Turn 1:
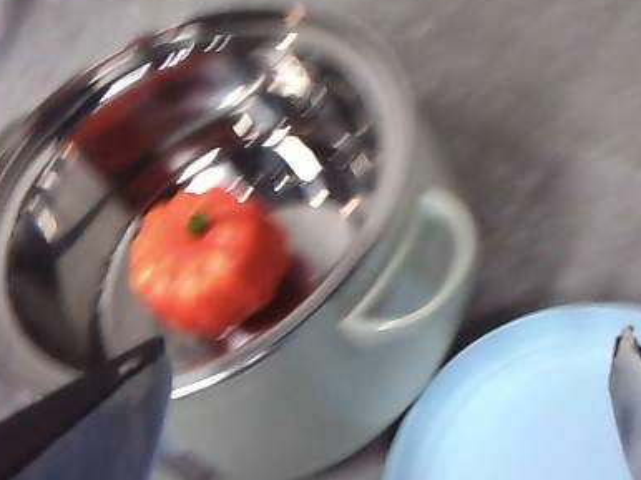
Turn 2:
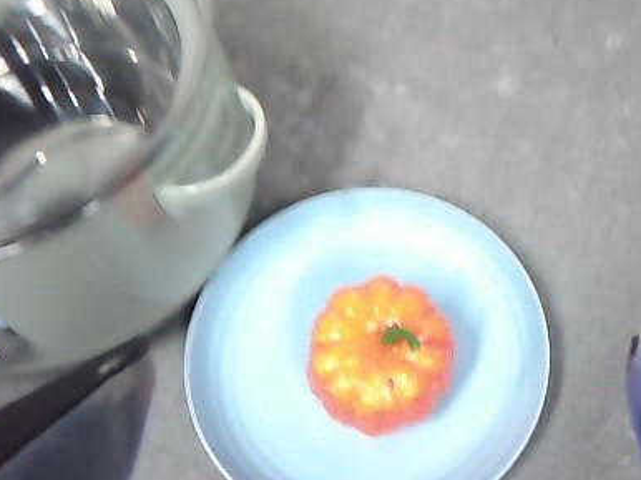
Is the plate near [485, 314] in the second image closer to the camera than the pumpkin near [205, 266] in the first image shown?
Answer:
No
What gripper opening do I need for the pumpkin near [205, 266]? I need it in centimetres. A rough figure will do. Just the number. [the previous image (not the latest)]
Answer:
8
